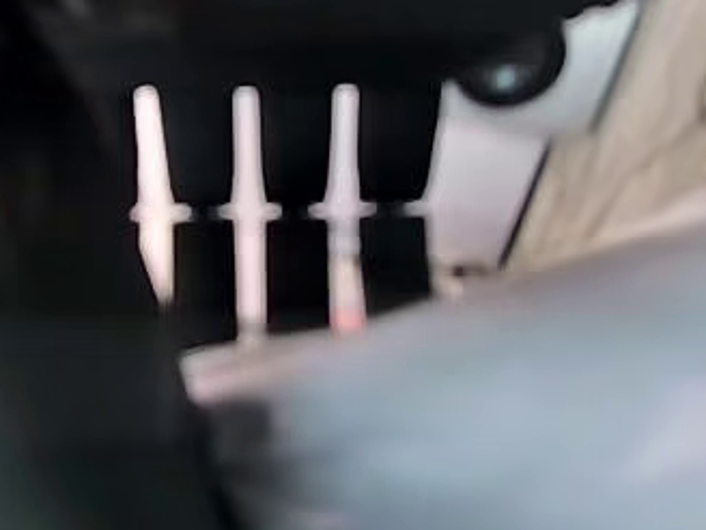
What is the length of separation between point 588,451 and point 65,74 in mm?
89

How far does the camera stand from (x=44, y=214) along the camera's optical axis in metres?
0.059

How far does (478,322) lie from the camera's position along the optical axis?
0.114 m

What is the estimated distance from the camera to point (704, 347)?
0.369 feet

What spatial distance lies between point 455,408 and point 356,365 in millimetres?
17

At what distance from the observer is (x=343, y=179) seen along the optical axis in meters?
0.138

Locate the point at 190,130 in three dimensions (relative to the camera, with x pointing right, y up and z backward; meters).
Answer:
(-0.033, 0.027, -0.127)

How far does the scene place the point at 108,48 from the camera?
0.081 m

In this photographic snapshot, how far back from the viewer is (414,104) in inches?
5.11

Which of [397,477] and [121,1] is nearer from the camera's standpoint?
[121,1]

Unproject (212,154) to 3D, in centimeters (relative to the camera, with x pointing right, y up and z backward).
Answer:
(-2.9, 2.3, -13.1)

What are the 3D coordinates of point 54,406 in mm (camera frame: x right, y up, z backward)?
(-30, -14, -64)

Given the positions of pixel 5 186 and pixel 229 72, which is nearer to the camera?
pixel 5 186

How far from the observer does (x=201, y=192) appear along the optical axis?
0.135 meters

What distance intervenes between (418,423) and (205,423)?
0.033 metres

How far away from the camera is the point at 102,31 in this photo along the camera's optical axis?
0.063 meters

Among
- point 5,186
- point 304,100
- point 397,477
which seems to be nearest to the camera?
point 5,186

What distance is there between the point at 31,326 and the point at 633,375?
90 millimetres

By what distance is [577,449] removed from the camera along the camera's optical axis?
0.338ft

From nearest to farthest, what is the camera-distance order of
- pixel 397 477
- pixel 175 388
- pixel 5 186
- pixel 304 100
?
1. pixel 5 186
2. pixel 175 388
3. pixel 397 477
4. pixel 304 100
